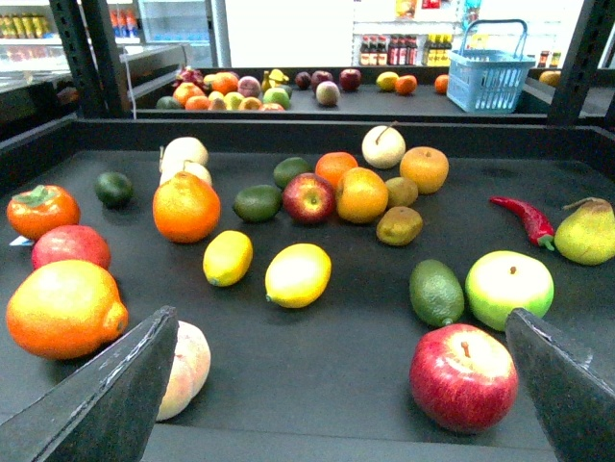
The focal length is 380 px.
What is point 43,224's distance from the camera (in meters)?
0.55

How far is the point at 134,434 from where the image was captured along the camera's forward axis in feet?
0.26

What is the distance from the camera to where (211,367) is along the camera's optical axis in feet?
1.26

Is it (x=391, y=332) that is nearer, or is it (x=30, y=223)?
(x=391, y=332)

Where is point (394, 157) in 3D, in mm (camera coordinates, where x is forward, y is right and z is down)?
(795, 180, -163)

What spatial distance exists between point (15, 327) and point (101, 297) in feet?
0.24

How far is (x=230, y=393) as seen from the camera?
0.36m

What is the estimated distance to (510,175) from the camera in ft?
2.62

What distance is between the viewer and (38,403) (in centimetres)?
6.5

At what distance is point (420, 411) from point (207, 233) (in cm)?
38.0

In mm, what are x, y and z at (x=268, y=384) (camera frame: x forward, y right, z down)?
(367, -38, 143)

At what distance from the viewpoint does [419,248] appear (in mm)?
573

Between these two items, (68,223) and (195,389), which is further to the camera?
(68,223)

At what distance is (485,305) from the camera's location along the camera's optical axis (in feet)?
1.31

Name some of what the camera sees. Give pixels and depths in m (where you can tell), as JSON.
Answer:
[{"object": "red chili", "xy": [524, 219], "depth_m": 0.616}, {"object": "red apple", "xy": [463, 376], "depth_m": 0.283}, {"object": "avocado", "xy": [437, 292], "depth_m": 0.410}, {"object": "green apple", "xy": [509, 284], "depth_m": 0.393}, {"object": "pear", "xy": [585, 232], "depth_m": 0.501}, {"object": "peach", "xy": [186, 368]}]

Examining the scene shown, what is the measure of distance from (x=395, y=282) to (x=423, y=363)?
19.4 cm

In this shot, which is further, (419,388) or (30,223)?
(30,223)

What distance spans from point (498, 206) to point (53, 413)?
0.74m
